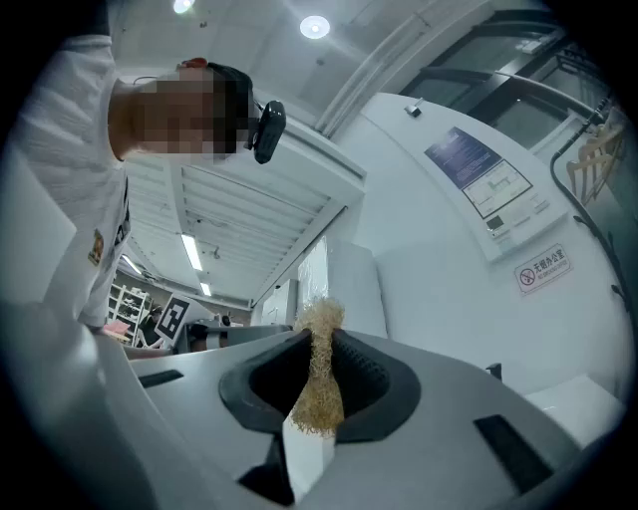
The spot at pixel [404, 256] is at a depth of 0.84 m.
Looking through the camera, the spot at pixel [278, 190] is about 1.66 m away.
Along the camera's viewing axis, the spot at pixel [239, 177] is 1.45 m out.
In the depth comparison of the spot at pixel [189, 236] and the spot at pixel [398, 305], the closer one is the spot at pixel [398, 305].
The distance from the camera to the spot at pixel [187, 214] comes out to 1.73 m.
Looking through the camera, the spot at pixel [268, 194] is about 1.67 m away.
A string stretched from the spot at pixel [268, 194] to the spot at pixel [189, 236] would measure 1.22 m.
